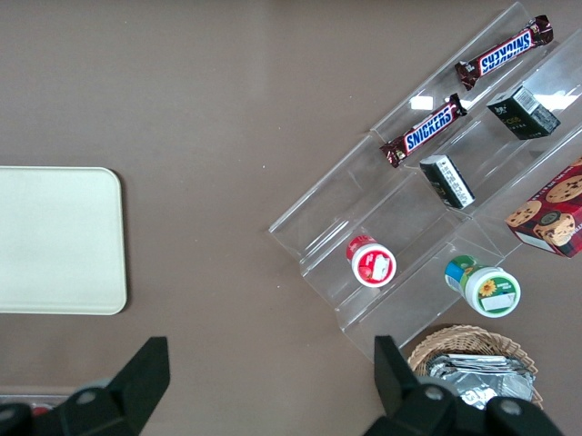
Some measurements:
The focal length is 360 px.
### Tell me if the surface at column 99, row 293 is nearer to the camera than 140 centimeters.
Yes

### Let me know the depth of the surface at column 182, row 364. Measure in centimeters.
65.0 centimeters

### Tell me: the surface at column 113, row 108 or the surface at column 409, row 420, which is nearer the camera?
The surface at column 409, row 420

